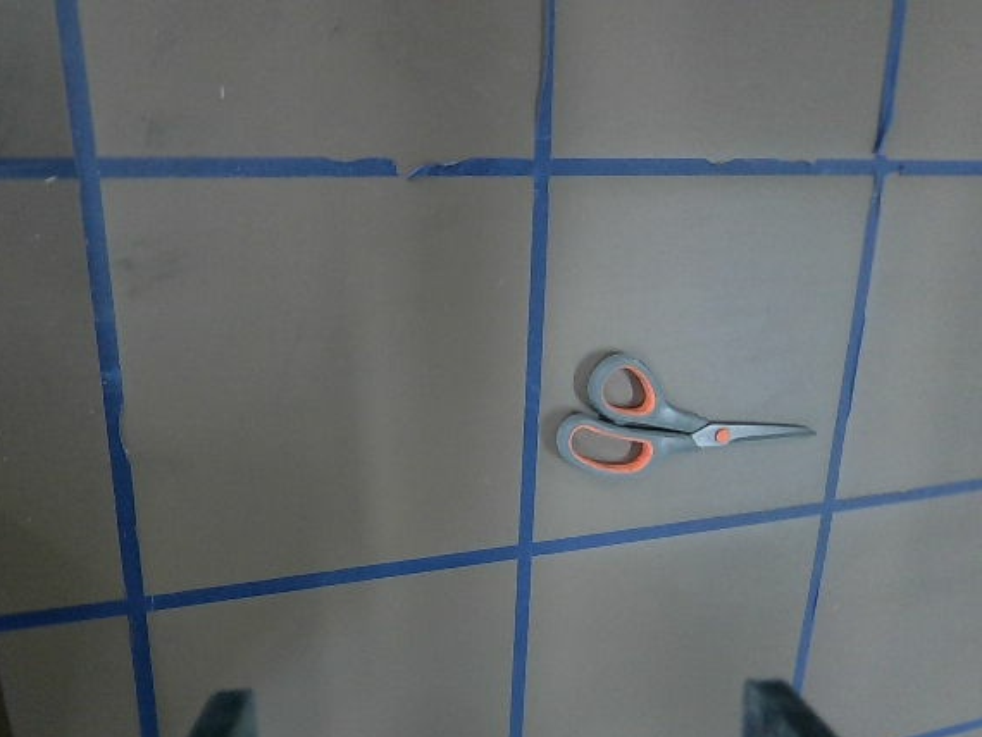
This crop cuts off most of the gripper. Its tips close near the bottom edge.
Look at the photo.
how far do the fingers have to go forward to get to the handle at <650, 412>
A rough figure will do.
About 35 cm.

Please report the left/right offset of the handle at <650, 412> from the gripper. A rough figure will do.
12 cm right.

